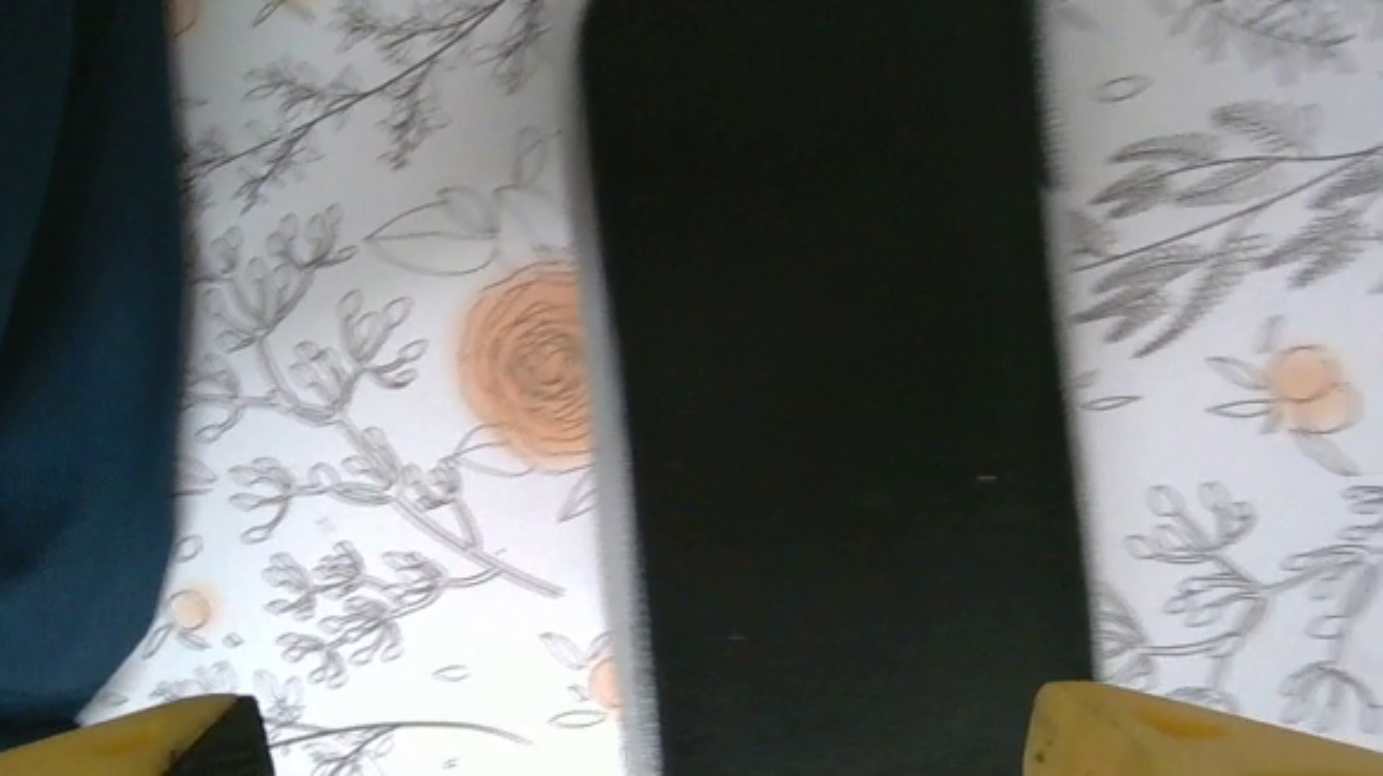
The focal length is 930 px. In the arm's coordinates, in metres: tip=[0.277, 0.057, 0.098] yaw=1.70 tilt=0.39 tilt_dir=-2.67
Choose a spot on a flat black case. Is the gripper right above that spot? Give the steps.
Flat black case: pixel (829, 383)
Spot straight below the gripper: (693, 554)
Gap right in the picture ~ 0.023 m
Gap up in the picture ~ 0.030 m
Picture right, in the arm's axes = (cos(yaw), sin(yaw)) = (cos(1.70), sin(1.70)) = (-0.129, 0.992)
Picture up, in the arm's axes = (-sin(yaw), cos(yaw)) = (-0.992, -0.129)
Move = gap right * picture right + gap up * picture up = 0.023 * (-0.129, 0.992) + 0.030 * (-0.992, -0.129) = (-0.033, 0.019) m
Target = tip + move = (0.277, 0.057) + (-0.033, 0.019) = (0.244, 0.076) m
Length of the move = sqrt((-0.033)**2 + 0.019**2) = 0.038 m
Lined up (within 0.02 m)? 0.038 >= 0.02, so no
